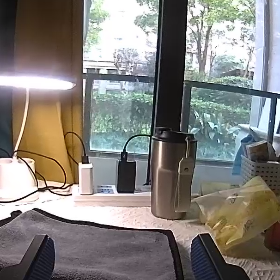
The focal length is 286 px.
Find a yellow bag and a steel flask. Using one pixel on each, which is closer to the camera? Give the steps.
Yellow bag: pixel (241, 213), depth ~ 39.1 cm
Steel flask: pixel (170, 180), depth ~ 51.7 cm
Comparison: 39.1 < 51.7
Closer: yellow bag
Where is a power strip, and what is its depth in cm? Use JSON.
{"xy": [107, 194], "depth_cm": 58.6}
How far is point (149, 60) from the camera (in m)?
1.667
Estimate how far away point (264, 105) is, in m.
2.256
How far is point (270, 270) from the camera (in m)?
0.343
